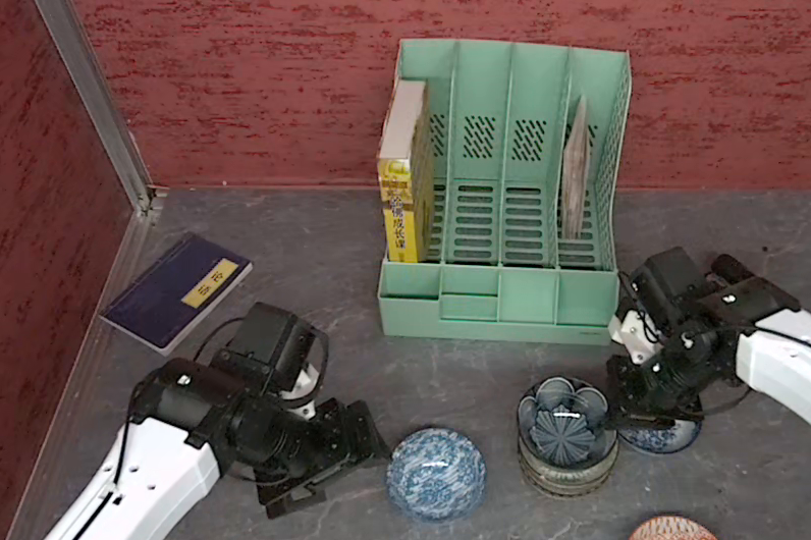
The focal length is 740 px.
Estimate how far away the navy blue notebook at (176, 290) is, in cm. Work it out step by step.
True size ≈ 20.0 cm
Edges: (128, 338), (223, 243)
Size in pixels = √((223 − 128)² + (338 − 243)²) = 134 px
Distance from the camera = focal length × true size / size in pixels = 740 × 20.0 / 134 = 110.4 cm
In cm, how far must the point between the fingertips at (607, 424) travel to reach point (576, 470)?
6.6
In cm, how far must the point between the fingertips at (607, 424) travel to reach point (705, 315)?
26.4
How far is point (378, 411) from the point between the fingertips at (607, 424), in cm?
30.7
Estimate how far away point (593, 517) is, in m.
0.893
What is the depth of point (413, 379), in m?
1.010
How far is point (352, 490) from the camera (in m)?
0.914
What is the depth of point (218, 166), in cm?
123.7
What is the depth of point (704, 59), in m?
1.073
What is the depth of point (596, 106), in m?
1.106
